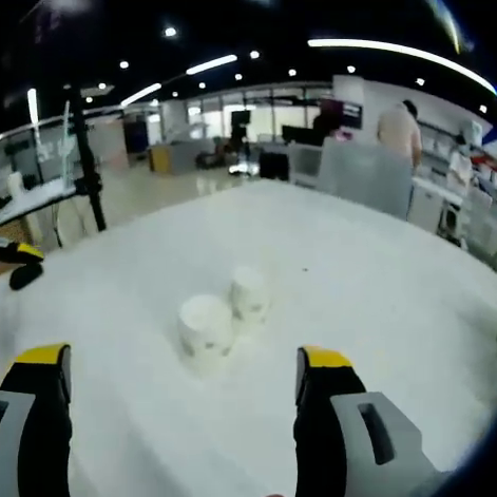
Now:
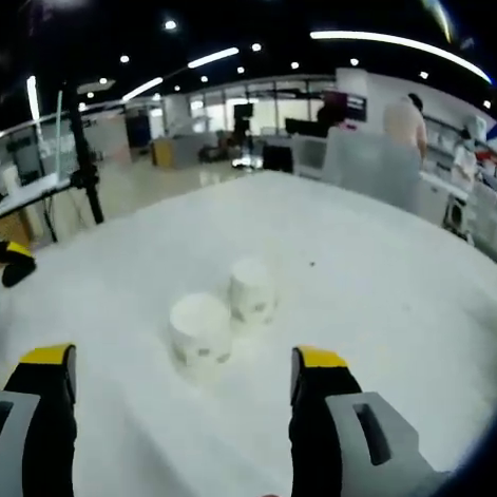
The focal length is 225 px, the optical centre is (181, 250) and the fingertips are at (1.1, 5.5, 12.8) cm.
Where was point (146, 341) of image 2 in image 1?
[150, 340]
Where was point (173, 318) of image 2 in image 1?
[183, 316]
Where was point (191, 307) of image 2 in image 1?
[201, 308]
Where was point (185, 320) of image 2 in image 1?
[193, 318]
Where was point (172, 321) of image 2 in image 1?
[182, 319]
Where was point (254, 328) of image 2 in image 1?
[252, 326]
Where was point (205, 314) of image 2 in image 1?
[212, 314]
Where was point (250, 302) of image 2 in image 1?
[248, 303]
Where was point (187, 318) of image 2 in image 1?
[196, 317]
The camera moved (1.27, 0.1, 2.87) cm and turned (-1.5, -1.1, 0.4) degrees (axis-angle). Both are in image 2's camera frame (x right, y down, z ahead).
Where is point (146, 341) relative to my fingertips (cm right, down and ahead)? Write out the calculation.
In image 1: (150, 340)
Lens distortion: too large to triangulate
Depth by eye: about 25.9 cm
Right of the camera: about -4.3 cm
Down from the camera: about 11.2 cm
Offset = (right, down, depth) - fingertips = (-4.3, 11.2, 25.9) - (1.1, 5.5, 12.8) = (-5.4, 5.7, 13.1) cm
Between the fingers? no
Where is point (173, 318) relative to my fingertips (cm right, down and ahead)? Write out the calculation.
In image 1: (183, 316)
Lens distortion: small
With the camera's turn undone = (183, 316) rotated by (1.5, 1.1, -0.4) degrees = (188, 310)
Parallax in x = 188 - 173 = 15 px
Pixels from centre = 188 - 181 = 7 px
Depth = (focal length * move right - pixels from centre * move ahead) / parallax = (225 * 1.27 - 7 * 2.87) / 15 = (285.75 - 20.09) / 15 = 265.66 / 15 = 17.7 cm
Right of the camera: about -0.6 cm
Down from the camera: about 5.5 cm
Offset = (right, down, depth) - fingertips = (-0.6, 5.5, 17.7) - (1.1, 5.5, 12.8) = (-1.7, 0.0, 4.9) cm
Between the fingers? no
